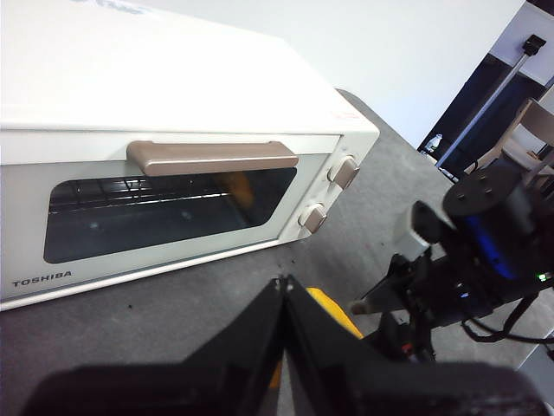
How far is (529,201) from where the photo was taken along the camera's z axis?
0.29 m

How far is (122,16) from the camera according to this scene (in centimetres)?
35.8

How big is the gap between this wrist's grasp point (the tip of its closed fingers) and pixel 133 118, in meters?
0.18

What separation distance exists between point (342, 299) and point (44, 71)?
40.3cm

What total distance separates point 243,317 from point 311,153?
298 mm

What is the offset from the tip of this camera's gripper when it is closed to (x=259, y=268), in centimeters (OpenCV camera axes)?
(-3.1, 4.4, 36.4)

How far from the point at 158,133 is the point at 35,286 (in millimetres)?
162

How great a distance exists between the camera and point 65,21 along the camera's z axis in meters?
0.31

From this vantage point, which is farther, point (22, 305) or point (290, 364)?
point (22, 305)

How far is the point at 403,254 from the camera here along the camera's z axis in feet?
1.17

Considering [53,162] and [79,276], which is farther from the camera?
[79,276]

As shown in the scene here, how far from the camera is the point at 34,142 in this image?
8.54 inches

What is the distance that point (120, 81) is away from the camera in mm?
277

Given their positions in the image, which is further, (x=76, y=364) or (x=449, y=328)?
(x=449, y=328)

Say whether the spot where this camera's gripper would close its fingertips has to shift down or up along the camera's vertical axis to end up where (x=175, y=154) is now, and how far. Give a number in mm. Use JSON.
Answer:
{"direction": "up", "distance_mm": 65}

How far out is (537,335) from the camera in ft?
2.14

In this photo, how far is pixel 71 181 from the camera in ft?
0.85

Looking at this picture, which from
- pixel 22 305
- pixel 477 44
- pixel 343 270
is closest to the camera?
pixel 22 305

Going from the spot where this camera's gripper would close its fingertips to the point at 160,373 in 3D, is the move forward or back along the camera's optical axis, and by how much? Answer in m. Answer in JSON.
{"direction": "back", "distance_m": 0.067}

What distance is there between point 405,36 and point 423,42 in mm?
99

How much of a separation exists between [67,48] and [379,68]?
1.03m

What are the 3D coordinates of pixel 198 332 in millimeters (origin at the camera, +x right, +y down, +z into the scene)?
(-84, 122, 388)

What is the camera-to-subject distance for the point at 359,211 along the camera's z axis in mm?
692

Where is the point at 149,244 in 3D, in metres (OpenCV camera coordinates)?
(-0.121, 0.033, 0.355)

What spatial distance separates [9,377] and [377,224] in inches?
21.49

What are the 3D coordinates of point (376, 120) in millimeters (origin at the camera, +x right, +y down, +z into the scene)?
(257, -244, 1084)

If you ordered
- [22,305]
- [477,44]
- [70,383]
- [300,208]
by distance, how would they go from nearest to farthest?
[70,383], [22,305], [300,208], [477,44]
